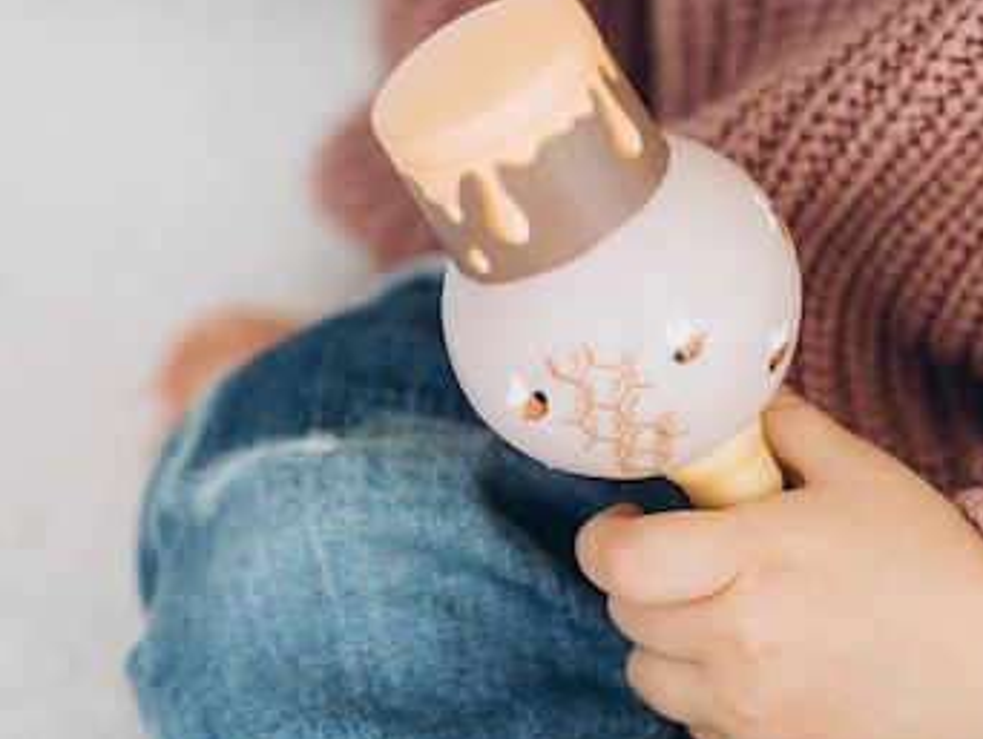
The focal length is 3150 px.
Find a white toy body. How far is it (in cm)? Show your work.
Location: (639, 329)
Endpoints: (484, 421), (791, 242)
Apparent size = √((791 − 484)² + (421 − 242)²) = 355 px
True size ≈ 5.9 cm
Distance from the camera = focal length × true size / apparent size = 3150 × 5.9 / 355 = 52.4 cm
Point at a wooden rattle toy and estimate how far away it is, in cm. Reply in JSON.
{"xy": [607, 277], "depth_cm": 51.1}
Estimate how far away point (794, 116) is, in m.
0.639
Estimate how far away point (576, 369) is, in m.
0.514
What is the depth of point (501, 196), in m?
0.503
